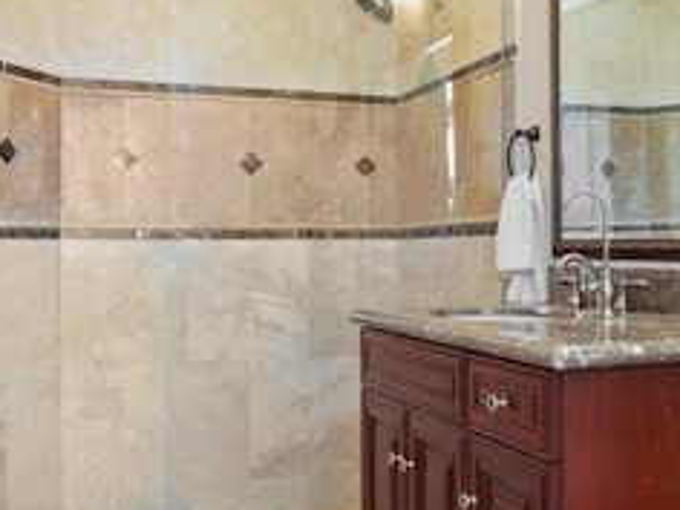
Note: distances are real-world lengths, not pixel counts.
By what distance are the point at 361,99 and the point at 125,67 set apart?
2.72 feet

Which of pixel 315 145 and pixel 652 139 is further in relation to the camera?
pixel 315 145

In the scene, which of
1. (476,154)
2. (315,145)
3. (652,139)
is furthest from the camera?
(315,145)

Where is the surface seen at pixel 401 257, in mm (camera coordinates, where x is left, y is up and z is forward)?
(-233, -10, 3232)

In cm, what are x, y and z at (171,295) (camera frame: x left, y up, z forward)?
(57, -14, 311)

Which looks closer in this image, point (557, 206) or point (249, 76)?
point (557, 206)

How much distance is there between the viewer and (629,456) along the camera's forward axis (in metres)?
1.40

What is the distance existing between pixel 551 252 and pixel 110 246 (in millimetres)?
1514

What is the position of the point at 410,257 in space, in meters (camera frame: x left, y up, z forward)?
(-0.26, -0.01, 3.16)

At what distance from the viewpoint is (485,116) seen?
106 inches

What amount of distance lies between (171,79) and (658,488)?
2.26 metres

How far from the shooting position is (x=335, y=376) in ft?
10.4

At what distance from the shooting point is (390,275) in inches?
129

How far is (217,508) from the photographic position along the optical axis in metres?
3.07

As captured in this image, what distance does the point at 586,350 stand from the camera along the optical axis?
137 centimetres

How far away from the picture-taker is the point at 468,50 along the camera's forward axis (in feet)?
9.13

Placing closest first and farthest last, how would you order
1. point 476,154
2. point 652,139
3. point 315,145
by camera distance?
point 652,139 < point 476,154 < point 315,145

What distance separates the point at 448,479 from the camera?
5.79 feet

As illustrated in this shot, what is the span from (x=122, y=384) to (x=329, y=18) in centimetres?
148

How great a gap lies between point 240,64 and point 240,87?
81 millimetres

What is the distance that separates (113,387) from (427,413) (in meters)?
1.53

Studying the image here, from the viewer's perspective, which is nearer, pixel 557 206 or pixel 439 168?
pixel 557 206

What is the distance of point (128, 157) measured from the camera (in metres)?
3.09
